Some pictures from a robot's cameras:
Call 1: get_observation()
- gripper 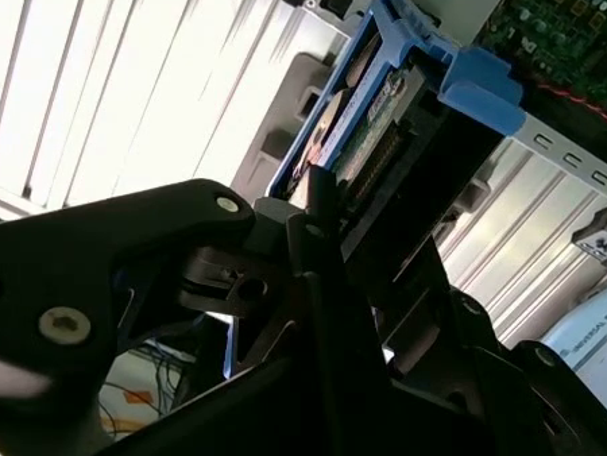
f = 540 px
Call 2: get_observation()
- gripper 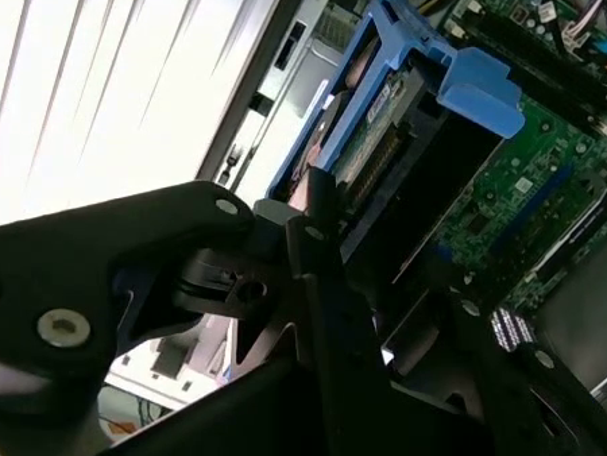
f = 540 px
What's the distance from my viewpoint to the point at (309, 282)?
9.5 cm

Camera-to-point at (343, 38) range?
29.8 cm

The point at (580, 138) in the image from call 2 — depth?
45.1 cm

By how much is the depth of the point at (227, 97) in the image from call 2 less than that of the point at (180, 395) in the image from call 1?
123.6 cm

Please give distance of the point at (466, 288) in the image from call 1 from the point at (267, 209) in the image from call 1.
47.1 cm

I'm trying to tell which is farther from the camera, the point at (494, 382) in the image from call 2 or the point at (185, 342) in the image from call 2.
the point at (185, 342) in the image from call 2

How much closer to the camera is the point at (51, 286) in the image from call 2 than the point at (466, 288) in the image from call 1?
48.0 cm

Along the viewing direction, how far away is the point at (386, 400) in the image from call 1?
7.7 cm

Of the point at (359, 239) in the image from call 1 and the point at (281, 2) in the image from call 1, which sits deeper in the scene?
the point at (281, 2) in the image from call 1

